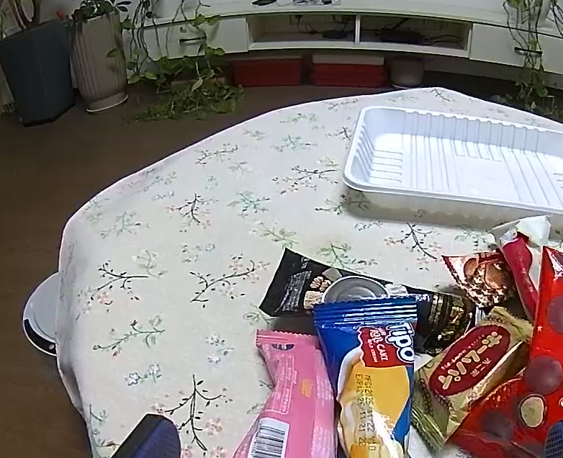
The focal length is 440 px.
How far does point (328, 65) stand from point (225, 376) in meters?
2.084

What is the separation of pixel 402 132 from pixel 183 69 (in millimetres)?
1732

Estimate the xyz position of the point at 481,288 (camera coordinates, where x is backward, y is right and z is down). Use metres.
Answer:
(-0.299, 0.144, 0.041)

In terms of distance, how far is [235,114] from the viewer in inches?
76.39

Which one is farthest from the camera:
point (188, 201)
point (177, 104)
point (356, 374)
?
point (177, 104)

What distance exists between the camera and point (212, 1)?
215.9 cm

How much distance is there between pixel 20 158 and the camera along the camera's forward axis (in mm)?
1962

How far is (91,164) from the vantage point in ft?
5.717

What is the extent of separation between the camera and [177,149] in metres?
1.722

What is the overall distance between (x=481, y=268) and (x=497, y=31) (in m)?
2.007

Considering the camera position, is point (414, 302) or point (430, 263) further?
point (430, 263)

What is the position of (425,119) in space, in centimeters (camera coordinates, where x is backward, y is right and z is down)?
(-55.0, 18.1, -14.6)

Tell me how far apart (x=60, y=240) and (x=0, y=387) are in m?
0.549

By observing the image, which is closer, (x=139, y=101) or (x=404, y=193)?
(x=404, y=193)

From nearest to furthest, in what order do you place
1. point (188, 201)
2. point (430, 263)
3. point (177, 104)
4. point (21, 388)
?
point (430, 263)
point (188, 201)
point (21, 388)
point (177, 104)

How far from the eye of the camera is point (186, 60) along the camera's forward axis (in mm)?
1987

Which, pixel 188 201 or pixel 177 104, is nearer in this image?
pixel 188 201

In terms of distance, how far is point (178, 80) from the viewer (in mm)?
2077

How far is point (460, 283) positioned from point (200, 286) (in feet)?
0.661

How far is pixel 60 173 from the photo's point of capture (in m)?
1.731

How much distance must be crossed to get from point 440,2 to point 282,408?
244.4cm

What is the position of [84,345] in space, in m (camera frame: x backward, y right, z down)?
(-0.316, -0.156, 0.083)

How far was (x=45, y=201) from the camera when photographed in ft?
5.136
